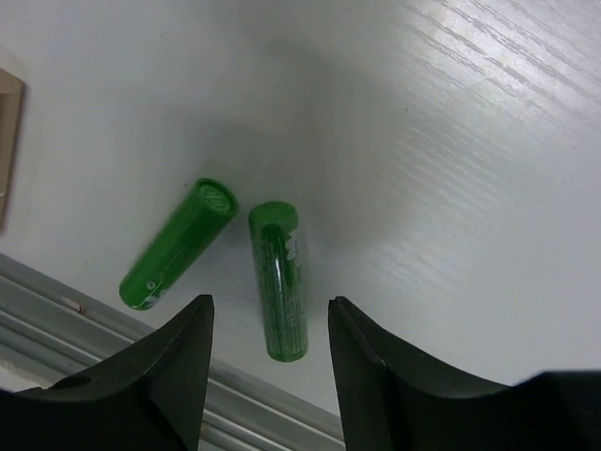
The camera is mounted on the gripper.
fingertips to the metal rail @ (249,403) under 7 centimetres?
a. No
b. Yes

a

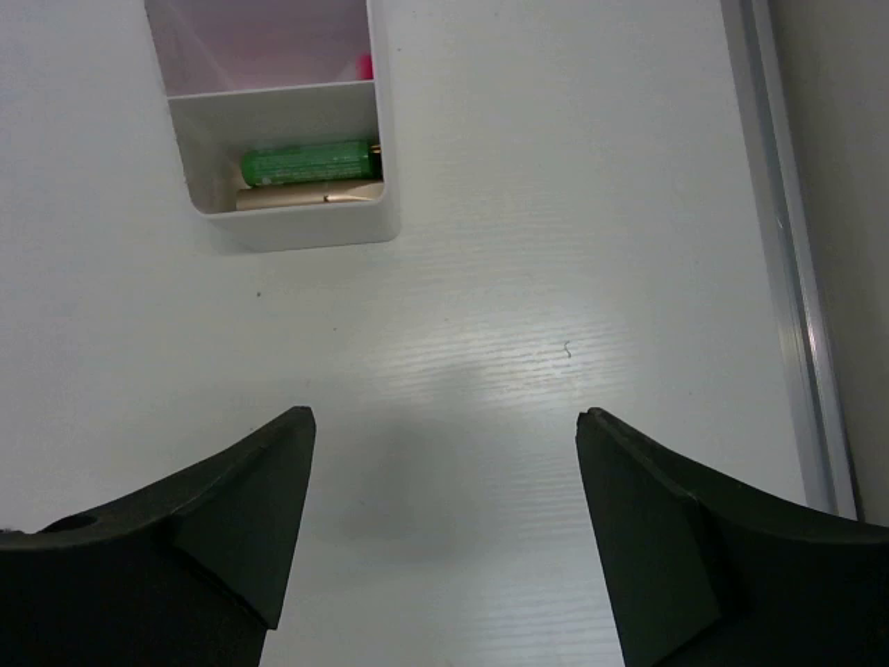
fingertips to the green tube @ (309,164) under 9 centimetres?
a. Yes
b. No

b

